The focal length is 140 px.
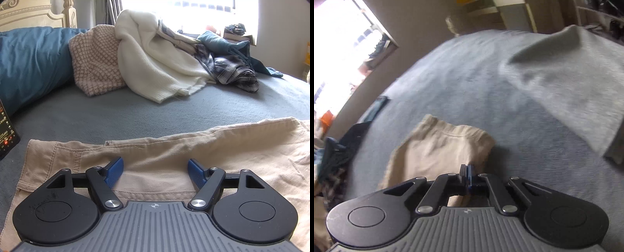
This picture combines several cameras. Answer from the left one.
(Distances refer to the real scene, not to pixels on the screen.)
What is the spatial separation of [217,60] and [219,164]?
37.2cm

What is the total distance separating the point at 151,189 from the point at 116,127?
0.134 metres

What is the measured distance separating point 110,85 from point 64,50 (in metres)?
0.229

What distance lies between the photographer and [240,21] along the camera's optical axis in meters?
1.395

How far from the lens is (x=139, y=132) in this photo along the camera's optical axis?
0.220 metres

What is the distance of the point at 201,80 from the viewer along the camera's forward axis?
36.4 cm

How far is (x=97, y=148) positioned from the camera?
0.521 ft

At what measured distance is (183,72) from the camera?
0.379m

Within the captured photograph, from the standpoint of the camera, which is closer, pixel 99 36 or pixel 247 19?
pixel 99 36

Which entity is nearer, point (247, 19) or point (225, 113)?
point (225, 113)

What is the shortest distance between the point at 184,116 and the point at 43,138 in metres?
0.262

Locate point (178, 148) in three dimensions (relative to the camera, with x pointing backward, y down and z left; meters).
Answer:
(-0.163, 0.023, -0.027)

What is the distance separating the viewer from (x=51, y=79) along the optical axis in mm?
330

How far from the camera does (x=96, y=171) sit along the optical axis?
9.7cm

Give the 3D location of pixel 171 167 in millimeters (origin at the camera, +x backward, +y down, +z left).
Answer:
(-152, 42, -17)

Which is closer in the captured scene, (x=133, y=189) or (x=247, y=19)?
(x=133, y=189)

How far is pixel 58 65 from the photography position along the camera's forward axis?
336 millimetres

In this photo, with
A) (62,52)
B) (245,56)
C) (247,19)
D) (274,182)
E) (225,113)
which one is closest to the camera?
(274,182)

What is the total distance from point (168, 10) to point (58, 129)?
231.2 cm

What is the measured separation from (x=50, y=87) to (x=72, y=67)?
0.301 feet

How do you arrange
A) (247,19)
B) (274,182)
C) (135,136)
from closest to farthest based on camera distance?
(274,182) → (135,136) → (247,19)

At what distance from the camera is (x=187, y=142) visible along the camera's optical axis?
167mm

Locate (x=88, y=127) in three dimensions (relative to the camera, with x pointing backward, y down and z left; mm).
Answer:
(-234, 0, 114)
